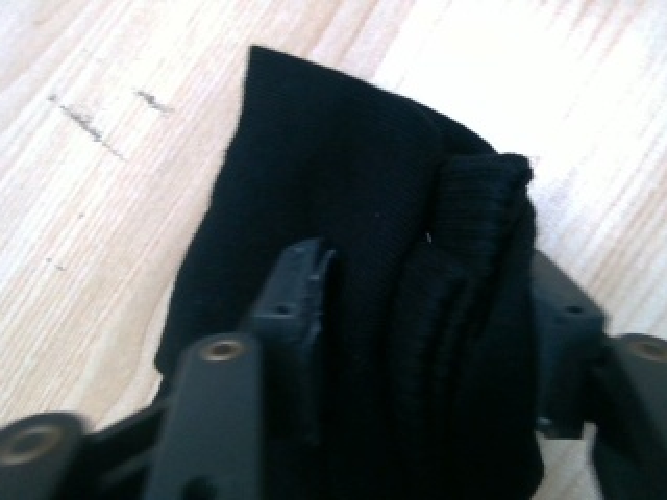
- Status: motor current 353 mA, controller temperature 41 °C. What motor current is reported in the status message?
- 353 mA
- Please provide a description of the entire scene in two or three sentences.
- A folded piece of black fabric with a ribbed section, resembling a sock, lies on a light wood-grain surface. The dark fingers of a gripper are positioned on either side of the fabric. A few dark scuff marks are visible on the surface at the upper left.
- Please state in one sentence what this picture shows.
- The picture shows a gripper around a folded black fabric item, resembling a sock, on a light wood-grain surface.
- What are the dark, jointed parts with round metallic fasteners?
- The fingers of a gripper
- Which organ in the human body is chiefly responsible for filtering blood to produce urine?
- The kidney
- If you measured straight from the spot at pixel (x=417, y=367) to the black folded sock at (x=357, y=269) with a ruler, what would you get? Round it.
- approx. 2 centimetres
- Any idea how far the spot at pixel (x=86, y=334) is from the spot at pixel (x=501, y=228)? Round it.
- approx. 13 centimetres
